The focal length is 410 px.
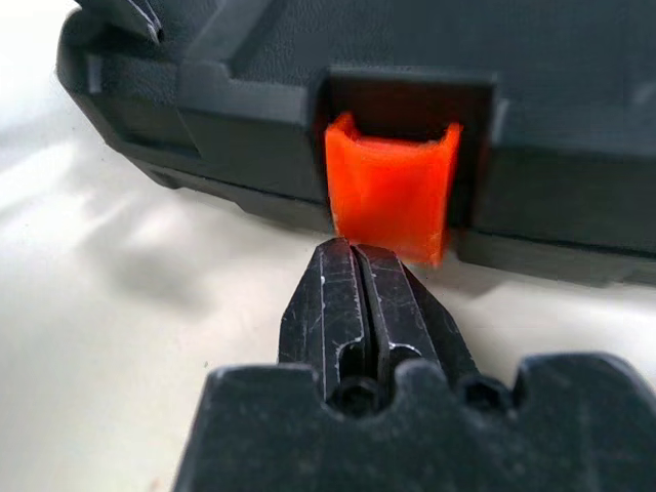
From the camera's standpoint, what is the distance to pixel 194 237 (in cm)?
14.9

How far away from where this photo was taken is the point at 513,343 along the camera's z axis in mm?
108

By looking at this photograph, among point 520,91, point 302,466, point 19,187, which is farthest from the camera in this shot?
point 19,187

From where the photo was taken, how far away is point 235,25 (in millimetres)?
103

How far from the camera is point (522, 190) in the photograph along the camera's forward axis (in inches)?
3.15

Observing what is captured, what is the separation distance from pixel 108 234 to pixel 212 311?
6.1 centimetres

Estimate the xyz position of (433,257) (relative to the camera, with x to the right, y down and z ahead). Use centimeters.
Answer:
(2.5, 0.3, 9.4)

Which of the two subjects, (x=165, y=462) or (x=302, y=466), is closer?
(x=302, y=466)

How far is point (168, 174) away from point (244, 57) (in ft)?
0.196

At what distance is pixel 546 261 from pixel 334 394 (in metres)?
0.070

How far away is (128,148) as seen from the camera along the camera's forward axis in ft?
0.426

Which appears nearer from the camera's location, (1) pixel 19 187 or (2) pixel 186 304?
(2) pixel 186 304

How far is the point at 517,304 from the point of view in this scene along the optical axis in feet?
0.368

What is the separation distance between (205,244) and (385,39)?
92mm

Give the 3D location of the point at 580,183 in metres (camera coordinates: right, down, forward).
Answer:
(0.047, -0.011, 0.074)

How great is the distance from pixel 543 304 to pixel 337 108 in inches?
3.01

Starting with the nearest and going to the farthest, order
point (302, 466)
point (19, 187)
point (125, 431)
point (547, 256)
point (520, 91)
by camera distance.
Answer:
point (302, 466), point (520, 91), point (547, 256), point (125, 431), point (19, 187)

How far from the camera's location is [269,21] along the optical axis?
0.101 meters

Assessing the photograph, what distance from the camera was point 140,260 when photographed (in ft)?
0.485

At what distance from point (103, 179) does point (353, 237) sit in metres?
0.128

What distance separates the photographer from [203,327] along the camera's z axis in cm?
12.8

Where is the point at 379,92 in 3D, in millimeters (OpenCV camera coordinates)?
(12, -31, 85)
